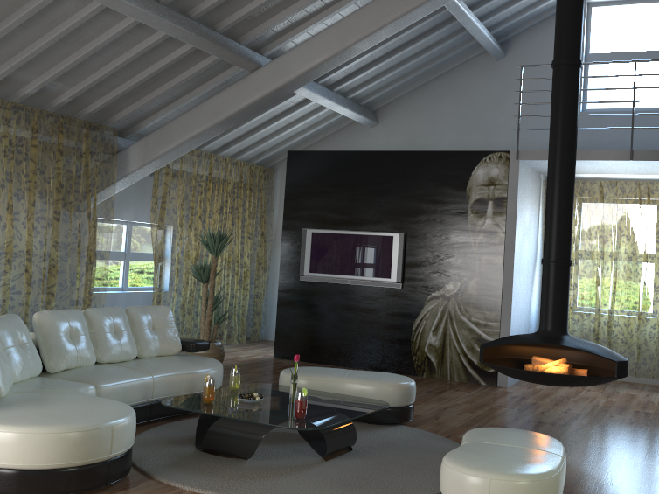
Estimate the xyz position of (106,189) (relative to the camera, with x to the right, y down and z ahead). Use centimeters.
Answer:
(-380, -99, 1337)

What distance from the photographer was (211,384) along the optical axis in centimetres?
503

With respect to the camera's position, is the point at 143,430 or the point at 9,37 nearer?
the point at 143,430

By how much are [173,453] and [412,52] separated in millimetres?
6433

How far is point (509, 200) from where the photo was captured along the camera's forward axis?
27.9ft

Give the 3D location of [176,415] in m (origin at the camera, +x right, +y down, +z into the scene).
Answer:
(-1.15, 1.27, 5.94)

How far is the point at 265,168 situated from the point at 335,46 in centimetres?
1114

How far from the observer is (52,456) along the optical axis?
392 cm

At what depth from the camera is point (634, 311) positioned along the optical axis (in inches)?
548

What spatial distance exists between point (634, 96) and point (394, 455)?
4.88m

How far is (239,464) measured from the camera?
4.73m

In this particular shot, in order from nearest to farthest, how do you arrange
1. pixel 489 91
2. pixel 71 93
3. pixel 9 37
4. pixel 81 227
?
pixel 9 37 < pixel 71 93 < pixel 489 91 < pixel 81 227

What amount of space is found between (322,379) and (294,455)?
1.21 metres

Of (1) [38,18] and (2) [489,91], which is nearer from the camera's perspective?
(1) [38,18]

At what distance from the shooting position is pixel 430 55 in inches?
395

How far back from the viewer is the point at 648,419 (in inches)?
277

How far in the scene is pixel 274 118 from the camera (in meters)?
10.2

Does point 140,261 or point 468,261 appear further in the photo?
point 140,261

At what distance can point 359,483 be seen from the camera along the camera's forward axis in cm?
448

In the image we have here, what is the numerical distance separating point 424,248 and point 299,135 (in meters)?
3.05

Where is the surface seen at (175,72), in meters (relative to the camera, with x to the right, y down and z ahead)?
(-1.62, -1.84, 8.17)

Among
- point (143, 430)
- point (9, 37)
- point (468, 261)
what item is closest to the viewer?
point (143, 430)

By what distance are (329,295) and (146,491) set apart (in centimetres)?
538
